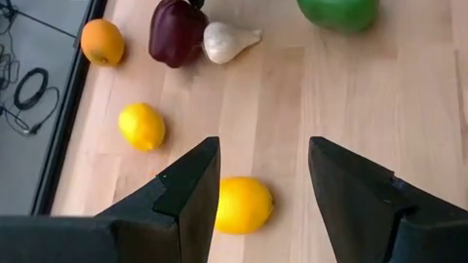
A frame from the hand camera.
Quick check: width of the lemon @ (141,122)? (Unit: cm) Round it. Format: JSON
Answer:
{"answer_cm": 6}
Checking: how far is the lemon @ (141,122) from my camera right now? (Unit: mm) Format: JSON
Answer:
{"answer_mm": 367}
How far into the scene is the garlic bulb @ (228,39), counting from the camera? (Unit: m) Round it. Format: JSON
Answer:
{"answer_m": 0.36}
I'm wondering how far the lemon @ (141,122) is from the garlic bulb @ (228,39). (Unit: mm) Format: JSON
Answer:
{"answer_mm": 139}
